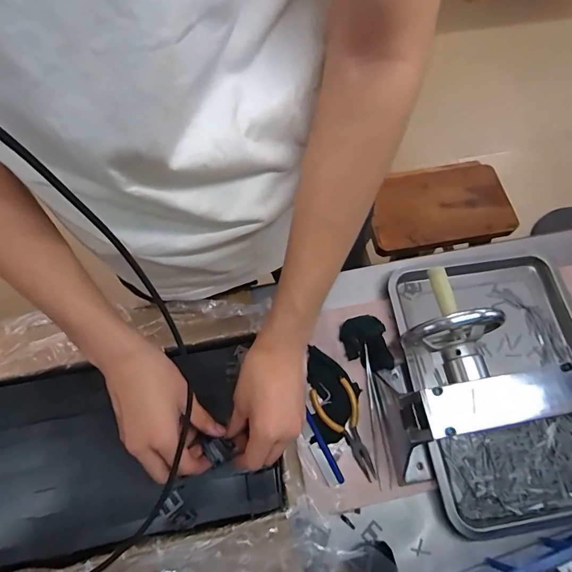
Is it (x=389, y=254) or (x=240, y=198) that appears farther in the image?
(x=389, y=254)

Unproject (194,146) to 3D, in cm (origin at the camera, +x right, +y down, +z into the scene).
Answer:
(-6.2, -9.4, 27.5)

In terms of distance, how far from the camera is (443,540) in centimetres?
48.0

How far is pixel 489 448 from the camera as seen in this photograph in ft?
1.654

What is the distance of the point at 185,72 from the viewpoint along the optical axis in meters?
0.219

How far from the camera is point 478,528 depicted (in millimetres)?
469

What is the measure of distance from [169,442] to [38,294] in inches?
6.86

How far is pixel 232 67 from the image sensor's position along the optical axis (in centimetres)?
28.6

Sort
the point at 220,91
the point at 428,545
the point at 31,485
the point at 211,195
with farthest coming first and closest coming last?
the point at 428,545, the point at 31,485, the point at 211,195, the point at 220,91

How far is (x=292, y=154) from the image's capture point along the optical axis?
1.169ft

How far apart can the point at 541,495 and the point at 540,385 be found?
0.195 meters

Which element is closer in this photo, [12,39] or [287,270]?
[12,39]

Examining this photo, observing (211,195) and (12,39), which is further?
(211,195)

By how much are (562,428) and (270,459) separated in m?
0.385

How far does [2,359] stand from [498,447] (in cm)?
61.9

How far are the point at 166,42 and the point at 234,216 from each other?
0.169 m

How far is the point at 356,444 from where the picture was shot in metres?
0.502

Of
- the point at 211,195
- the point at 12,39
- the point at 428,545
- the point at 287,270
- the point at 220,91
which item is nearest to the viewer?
the point at 12,39

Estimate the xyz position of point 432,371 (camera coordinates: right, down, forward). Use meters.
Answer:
(0.198, 0.115, 0.546)

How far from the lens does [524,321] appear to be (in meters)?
0.576

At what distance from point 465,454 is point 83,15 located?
55.8 cm

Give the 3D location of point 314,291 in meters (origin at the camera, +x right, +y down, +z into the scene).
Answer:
(0.025, 0.004, 0.361)

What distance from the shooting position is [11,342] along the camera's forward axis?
50.8cm
